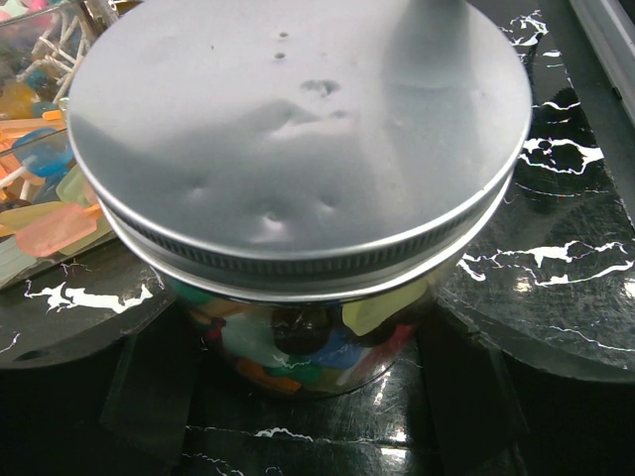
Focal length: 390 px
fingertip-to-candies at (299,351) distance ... 2.6 inches.
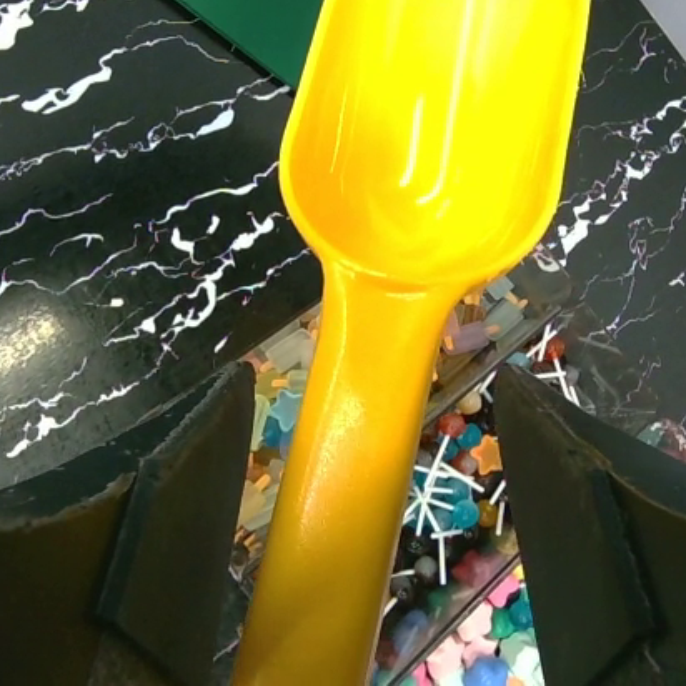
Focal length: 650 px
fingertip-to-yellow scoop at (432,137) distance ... 2.3 inches.
